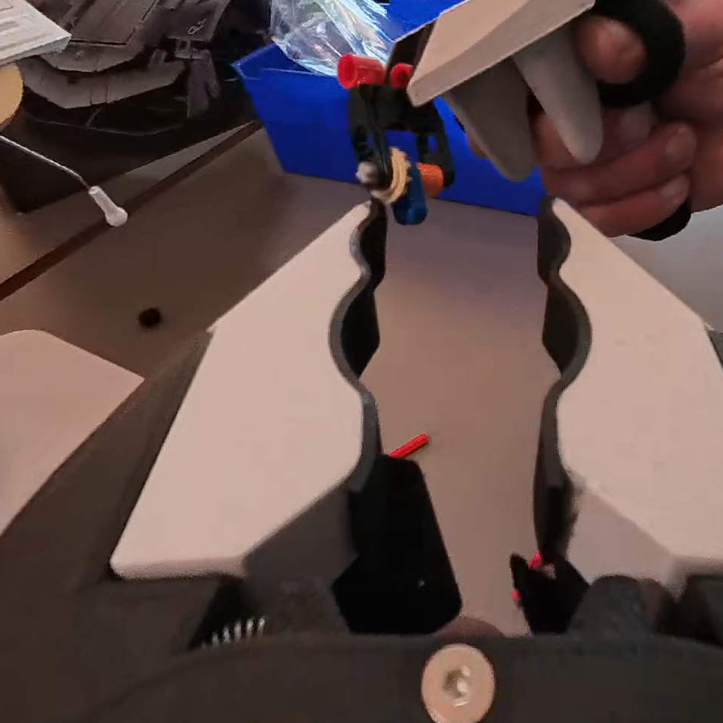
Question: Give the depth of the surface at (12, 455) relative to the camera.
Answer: 37.0cm

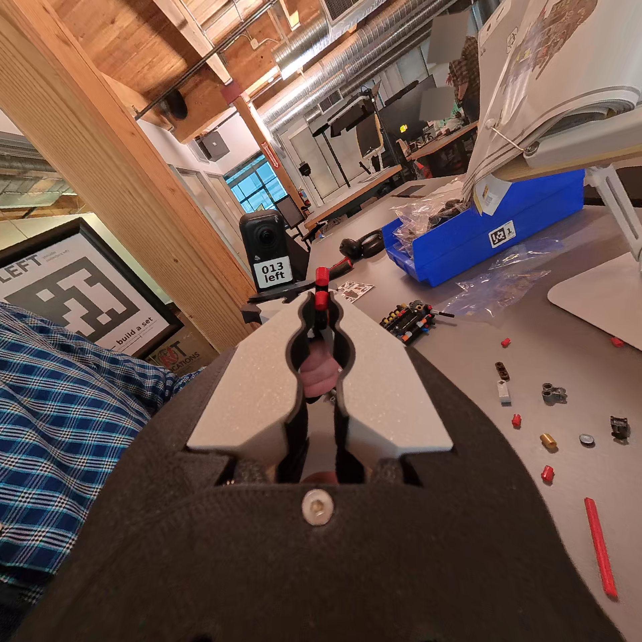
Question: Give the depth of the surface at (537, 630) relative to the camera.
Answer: 3.7cm

